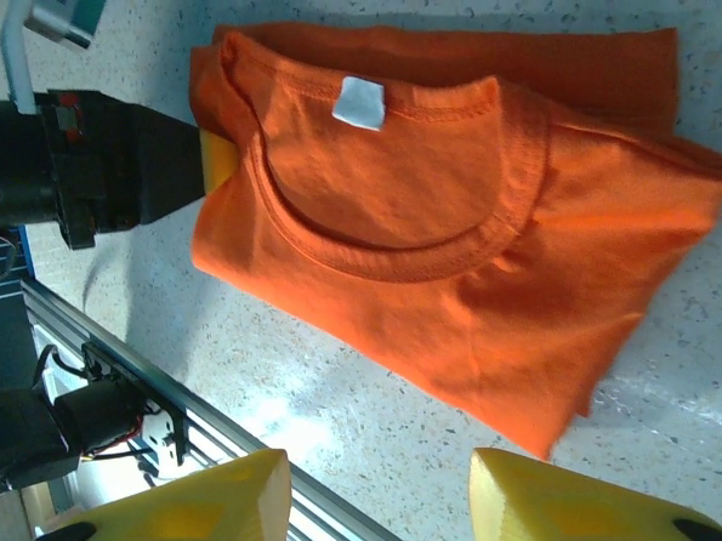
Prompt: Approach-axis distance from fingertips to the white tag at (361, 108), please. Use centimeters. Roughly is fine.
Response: About 15 centimeters

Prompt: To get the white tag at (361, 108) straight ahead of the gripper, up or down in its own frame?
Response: Up

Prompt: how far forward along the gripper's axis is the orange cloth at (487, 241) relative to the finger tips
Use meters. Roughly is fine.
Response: About 0.11 meters

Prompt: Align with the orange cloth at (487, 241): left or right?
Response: Right

